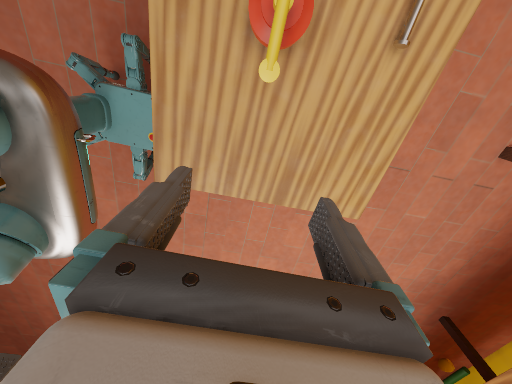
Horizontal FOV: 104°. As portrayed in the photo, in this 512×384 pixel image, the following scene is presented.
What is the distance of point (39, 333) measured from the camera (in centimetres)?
243.1

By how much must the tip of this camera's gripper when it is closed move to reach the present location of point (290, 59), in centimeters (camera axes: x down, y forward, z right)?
(-27.6, 25.9, 7.2)

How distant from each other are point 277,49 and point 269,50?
0.013 meters

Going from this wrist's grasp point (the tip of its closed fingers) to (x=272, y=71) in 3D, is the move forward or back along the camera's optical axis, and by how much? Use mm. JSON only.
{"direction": "forward", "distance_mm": 187}

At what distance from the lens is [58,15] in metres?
1.013

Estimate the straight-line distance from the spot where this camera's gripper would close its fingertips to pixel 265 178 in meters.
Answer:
0.391

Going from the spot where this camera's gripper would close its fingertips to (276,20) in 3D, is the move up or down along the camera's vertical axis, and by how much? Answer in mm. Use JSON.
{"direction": "up", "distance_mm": 266}

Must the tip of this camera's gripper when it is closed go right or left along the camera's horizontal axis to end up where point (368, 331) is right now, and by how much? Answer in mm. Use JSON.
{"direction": "right", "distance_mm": 32}

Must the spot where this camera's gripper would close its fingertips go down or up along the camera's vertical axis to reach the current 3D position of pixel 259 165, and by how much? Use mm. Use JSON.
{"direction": "up", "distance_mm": 74}

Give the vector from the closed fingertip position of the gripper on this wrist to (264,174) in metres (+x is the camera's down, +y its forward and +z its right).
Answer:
(-0.051, 0.382, 0.024)

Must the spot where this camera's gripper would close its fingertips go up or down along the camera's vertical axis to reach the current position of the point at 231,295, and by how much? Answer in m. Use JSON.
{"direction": "down", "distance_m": 0.024}

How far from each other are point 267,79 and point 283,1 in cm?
10.2

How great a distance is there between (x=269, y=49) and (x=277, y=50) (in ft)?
0.043

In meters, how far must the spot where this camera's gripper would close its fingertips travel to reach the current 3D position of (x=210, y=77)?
0.382

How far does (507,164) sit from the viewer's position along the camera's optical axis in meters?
1.389

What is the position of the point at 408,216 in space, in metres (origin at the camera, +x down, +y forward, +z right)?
(0.194, 1.599, 1.207)

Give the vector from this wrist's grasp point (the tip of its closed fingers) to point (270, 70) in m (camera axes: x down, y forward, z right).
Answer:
(-0.208, 0.185, 0.026)

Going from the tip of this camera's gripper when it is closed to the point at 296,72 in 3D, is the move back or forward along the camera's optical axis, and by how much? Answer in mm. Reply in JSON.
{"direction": "forward", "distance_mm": 270}

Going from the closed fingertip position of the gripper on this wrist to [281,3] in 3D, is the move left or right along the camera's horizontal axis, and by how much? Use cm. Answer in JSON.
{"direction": "right", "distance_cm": 3.9}

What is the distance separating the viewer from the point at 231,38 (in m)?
0.396
